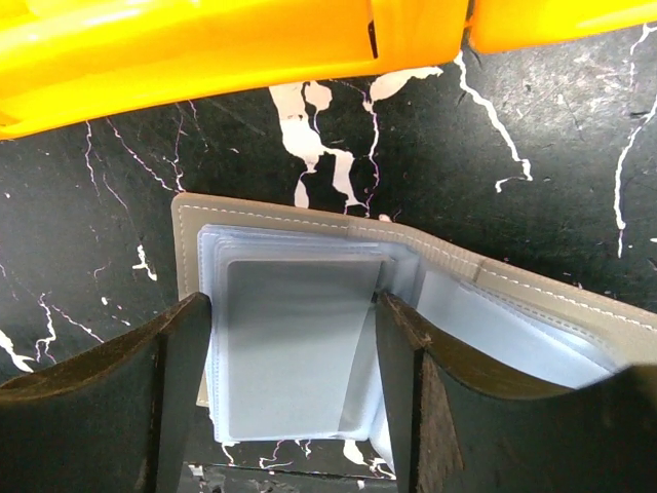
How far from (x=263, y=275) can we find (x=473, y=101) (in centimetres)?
7.9

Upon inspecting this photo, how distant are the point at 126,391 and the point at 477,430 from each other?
6.1 centimetres

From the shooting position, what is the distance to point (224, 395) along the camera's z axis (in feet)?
0.56

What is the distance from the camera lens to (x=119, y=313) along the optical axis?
7.18 inches

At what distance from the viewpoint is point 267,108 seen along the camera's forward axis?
0.418ft

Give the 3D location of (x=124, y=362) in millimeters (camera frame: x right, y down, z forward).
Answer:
(-39, 22, 84)

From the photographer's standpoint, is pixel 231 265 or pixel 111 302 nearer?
pixel 231 265

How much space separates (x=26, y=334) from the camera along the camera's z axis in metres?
0.20

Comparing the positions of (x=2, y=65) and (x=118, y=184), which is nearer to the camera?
(x=2, y=65)

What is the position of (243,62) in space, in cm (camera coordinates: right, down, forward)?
(-1.6, -3.6, 8.6)

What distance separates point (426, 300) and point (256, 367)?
6.7cm

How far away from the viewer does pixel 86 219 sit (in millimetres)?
158

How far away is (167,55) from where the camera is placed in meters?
0.08

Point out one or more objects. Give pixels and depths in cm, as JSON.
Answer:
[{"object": "silvery grey card", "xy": [294, 350], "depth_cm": 15.8}, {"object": "wallet", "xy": [494, 309], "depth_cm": 12.7}, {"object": "tray", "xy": [134, 52], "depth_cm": 8.2}]

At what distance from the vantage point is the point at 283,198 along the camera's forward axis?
0.467 feet

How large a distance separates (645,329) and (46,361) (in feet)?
0.78

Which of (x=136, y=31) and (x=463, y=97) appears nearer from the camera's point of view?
(x=136, y=31)

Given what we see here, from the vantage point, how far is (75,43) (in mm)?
79
